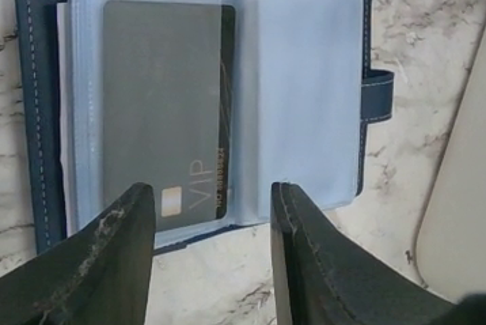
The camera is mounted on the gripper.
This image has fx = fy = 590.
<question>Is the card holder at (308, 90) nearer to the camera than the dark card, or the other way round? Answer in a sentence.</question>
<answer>Looking at the dark card and the card holder at (308, 90), the camera sits closer to the dark card.</answer>
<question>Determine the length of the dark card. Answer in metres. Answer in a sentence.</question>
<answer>Lengthwise, the dark card comes in at around 0.084 m.</answer>
